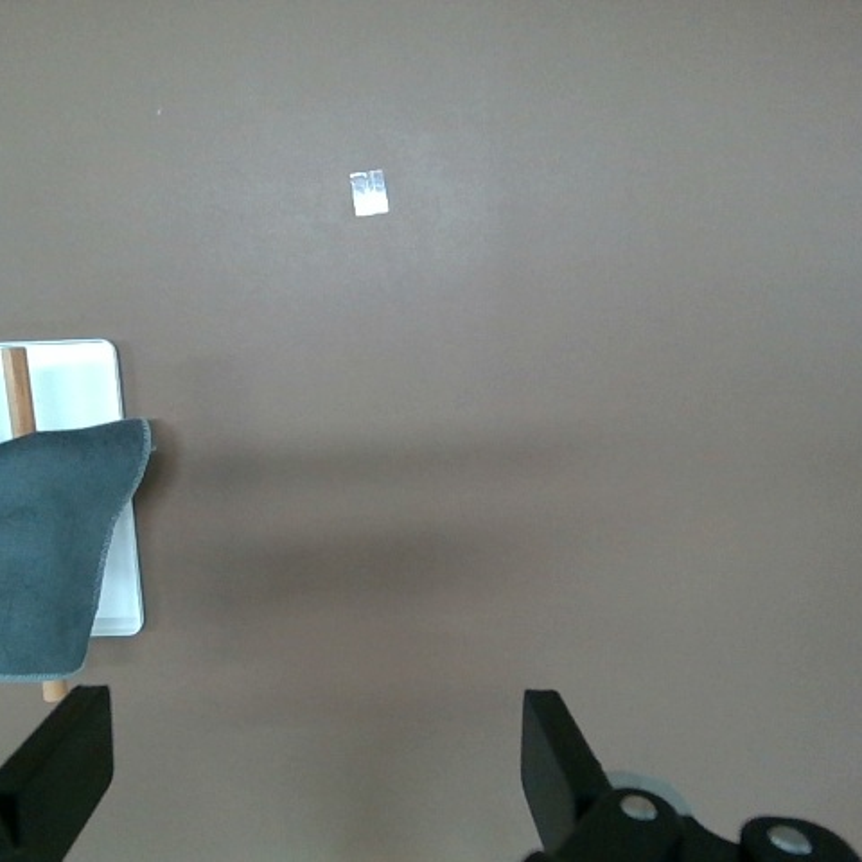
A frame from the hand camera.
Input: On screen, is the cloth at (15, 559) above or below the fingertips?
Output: Above.
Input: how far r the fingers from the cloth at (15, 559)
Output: Approximately 34.4 centimeters.
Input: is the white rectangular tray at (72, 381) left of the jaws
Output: Yes.
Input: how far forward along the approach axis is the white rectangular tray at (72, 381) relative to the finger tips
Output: Approximately 37.5 centimeters.
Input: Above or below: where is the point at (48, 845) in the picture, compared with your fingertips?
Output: Below.
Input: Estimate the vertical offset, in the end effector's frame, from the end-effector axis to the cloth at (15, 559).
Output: Down by 3.8 centimeters.
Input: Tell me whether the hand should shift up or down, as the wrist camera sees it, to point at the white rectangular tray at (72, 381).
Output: Up.
